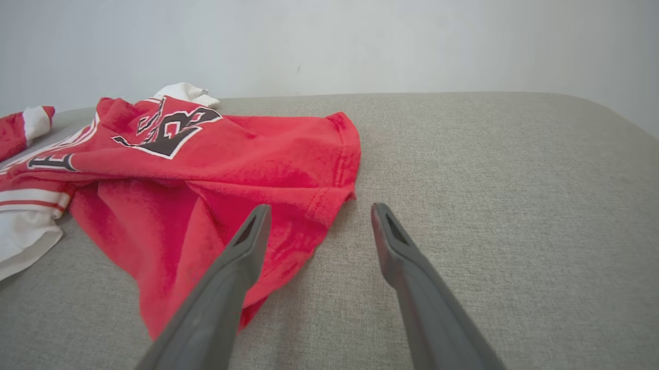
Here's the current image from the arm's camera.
How far from the camera would you say the point at x=536, y=98 is?
(A) 180 mm (B) 338 mm
(B)
Say whether the point at x=492, y=213 sits closer to the lens than the point at x=536, y=70 does.
(A) Yes (B) No
(A)
Which of the point at x=217, y=230 and the point at x=578, y=167 is the camera farther from?
(A) the point at x=578, y=167 (B) the point at x=217, y=230
(A)
Looking at this photo, is the point at x=565, y=165 or the point at x=240, y=108 farther from where the picture was taken?
(A) the point at x=240, y=108 (B) the point at x=565, y=165
(A)
what's the real distance the point at x=240, y=108 to the point at x=578, y=167
(A) 1242 mm (B) 403 mm (C) 2180 mm (D) 708 mm
(B)
How much distance lies between the point at x=492, y=213 and the point at x=217, y=230, point to point?
(A) 118 mm (B) 197 mm
(B)
If I drew a straight line from the point at x=536, y=70 to the point at x=536, y=98, how long would it be?
(A) 231 mm (B) 135 mm (C) 79 mm (D) 393 mm
(A)
